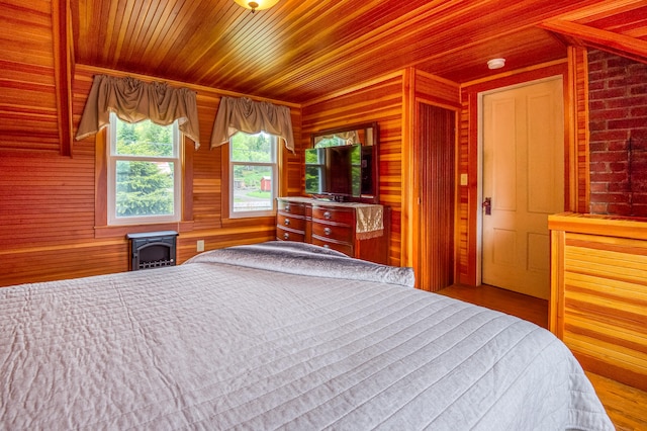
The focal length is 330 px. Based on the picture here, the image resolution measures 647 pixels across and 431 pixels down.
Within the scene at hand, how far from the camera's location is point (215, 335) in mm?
938

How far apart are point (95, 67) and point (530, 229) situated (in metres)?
4.78

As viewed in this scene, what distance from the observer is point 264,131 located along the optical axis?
4465 millimetres

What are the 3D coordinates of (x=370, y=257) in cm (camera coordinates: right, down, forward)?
(48, 43, 337)

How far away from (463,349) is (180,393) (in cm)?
69

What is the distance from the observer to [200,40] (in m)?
2.83

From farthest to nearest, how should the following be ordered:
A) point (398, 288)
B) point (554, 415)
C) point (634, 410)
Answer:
1. point (634, 410)
2. point (398, 288)
3. point (554, 415)

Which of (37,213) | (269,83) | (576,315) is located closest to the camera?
(576,315)

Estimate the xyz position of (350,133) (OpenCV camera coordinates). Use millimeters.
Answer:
(318, -979, 3947)

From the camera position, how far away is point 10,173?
311 centimetres

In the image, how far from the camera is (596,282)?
6.81 feet

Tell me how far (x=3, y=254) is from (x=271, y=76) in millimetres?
3141

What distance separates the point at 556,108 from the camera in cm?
321

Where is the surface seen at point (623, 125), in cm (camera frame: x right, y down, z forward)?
(204, -61, 227)

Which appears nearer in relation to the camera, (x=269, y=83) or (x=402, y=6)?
(x=402, y=6)

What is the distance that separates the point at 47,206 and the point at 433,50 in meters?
3.96

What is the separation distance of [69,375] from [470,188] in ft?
12.9

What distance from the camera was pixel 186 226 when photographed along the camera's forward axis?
400 cm

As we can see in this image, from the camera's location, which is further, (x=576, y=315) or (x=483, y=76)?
(x=483, y=76)

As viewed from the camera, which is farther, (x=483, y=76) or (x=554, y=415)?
(x=483, y=76)

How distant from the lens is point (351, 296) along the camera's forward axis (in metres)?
1.26

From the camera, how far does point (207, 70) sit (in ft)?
11.6

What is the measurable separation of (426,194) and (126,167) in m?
3.31
